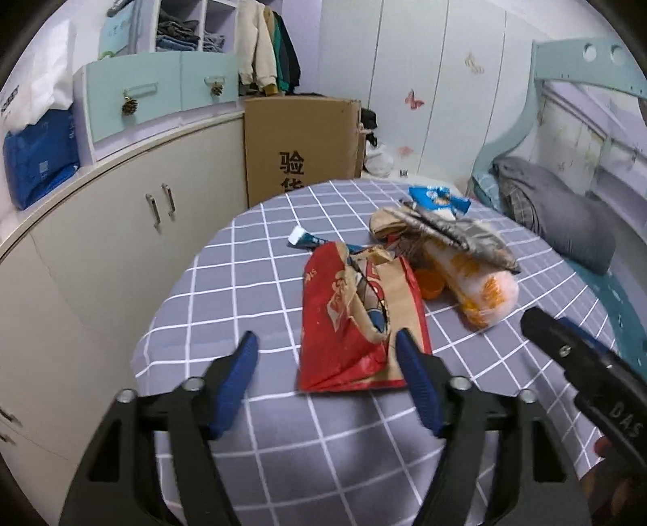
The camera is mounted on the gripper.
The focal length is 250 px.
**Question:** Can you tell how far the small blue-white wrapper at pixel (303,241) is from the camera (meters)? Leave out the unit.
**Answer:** 0.246

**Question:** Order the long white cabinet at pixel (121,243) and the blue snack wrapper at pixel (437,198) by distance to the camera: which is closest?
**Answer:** blue snack wrapper

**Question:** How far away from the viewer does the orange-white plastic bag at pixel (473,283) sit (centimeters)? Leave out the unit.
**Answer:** 17.5

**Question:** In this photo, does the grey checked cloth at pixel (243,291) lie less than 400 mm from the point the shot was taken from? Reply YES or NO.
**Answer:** YES.

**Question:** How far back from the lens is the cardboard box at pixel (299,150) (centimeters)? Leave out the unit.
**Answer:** 90.6

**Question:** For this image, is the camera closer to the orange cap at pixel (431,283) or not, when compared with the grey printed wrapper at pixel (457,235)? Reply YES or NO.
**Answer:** NO.

